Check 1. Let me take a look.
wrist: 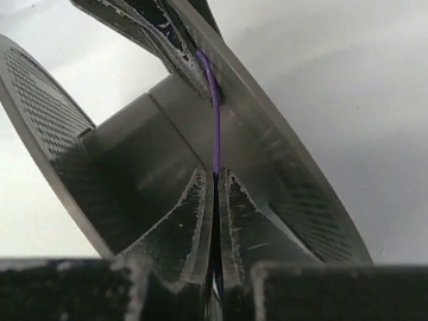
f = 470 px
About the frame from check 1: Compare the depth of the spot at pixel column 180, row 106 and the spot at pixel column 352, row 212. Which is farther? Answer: the spot at pixel column 352, row 212
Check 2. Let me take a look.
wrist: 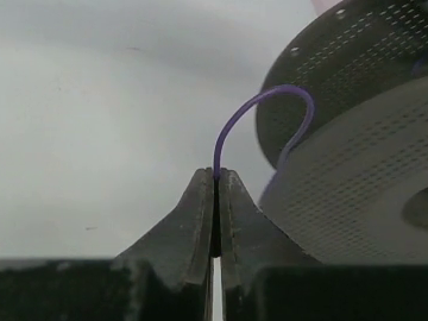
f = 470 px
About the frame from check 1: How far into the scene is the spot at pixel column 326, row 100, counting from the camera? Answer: 35.0cm
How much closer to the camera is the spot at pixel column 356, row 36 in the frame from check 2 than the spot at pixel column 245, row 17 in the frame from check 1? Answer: 18.9cm
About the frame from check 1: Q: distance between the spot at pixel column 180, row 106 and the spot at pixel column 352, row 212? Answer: 16.9cm
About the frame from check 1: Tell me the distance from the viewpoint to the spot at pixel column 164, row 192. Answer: 19.2cm
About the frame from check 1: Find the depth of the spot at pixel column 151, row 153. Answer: 19.3cm
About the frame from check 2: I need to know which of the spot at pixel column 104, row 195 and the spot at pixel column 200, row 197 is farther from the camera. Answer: the spot at pixel column 104, row 195
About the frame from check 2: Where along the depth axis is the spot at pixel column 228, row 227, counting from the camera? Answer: 9.8cm
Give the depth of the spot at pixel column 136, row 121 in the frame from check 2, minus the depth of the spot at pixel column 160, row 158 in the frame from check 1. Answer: 31.9cm
